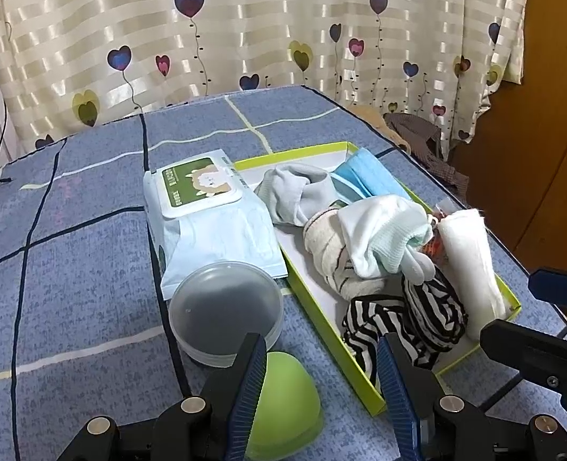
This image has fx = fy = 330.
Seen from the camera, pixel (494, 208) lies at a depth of 37.8 in.
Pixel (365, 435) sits 7.0 in from the camera.
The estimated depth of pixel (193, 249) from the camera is 9.0 in.
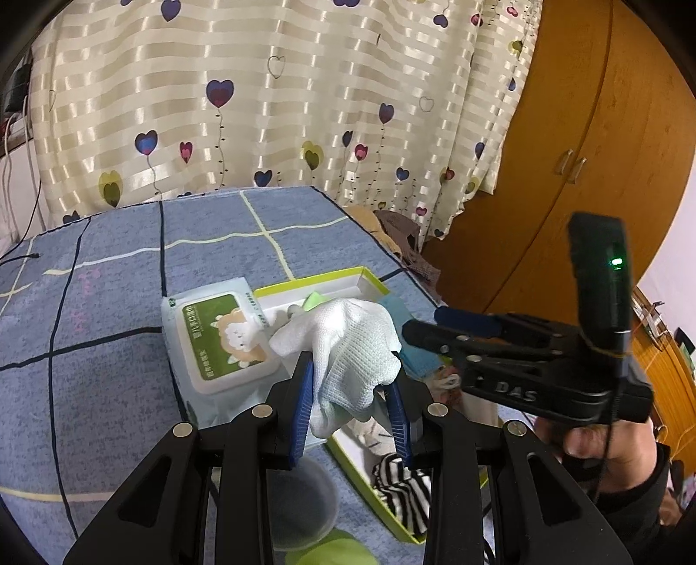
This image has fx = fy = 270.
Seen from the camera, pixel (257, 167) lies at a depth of 21.3 in.
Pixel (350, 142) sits 24.8 in from the camera.
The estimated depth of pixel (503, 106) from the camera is 24.4 in.
